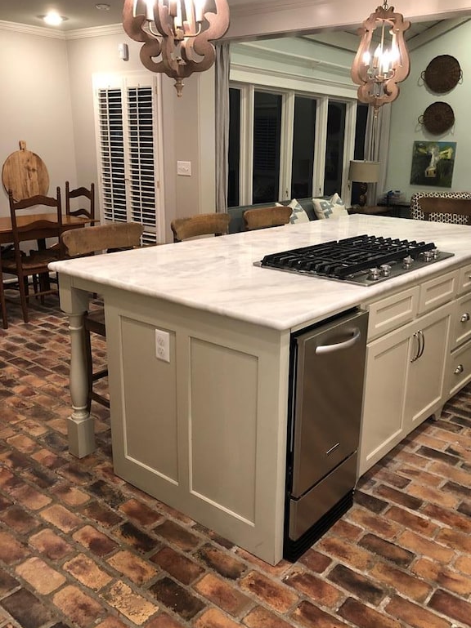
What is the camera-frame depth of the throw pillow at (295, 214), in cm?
619.7
